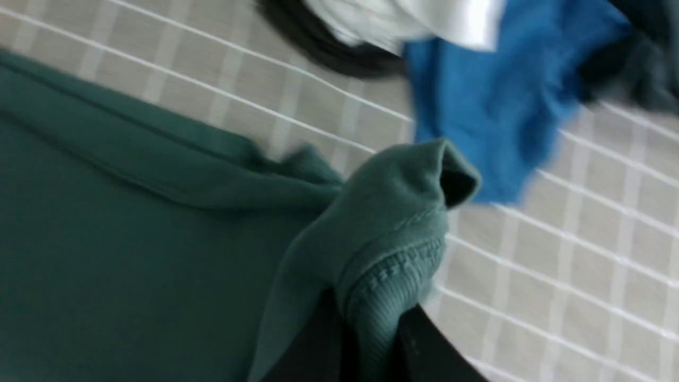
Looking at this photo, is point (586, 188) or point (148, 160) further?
point (586, 188)

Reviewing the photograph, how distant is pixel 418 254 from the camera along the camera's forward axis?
3.83 inches

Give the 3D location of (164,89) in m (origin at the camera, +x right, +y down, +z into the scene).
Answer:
(-0.136, -0.081, 0.354)

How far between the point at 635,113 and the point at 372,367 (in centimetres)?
40.8

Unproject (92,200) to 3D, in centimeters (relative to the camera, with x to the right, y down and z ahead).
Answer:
(-17.7, 0.1, 33.4)

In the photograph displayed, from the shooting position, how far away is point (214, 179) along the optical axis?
1.132 feet

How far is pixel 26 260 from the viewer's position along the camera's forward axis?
12.71 inches

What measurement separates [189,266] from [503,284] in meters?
0.233

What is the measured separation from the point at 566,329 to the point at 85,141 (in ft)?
1.245

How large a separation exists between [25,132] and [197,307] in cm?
16.9

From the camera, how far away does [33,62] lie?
1.121 feet

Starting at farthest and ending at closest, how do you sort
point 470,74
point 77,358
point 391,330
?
point 470,74 > point 77,358 > point 391,330

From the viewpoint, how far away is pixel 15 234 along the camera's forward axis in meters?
0.324

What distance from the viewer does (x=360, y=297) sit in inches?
3.71

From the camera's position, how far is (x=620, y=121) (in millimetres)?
406

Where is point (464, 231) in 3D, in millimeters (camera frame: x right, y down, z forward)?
(89, 25, 371)

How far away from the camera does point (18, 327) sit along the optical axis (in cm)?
31.7

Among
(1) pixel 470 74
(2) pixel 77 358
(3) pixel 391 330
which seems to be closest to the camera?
(3) pixel 391 330

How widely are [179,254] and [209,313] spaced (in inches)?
1.81

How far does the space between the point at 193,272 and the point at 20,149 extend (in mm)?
144

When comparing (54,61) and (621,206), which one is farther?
(621,206)

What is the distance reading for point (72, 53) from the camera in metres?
0.348

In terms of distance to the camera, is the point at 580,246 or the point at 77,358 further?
the point at 580,246
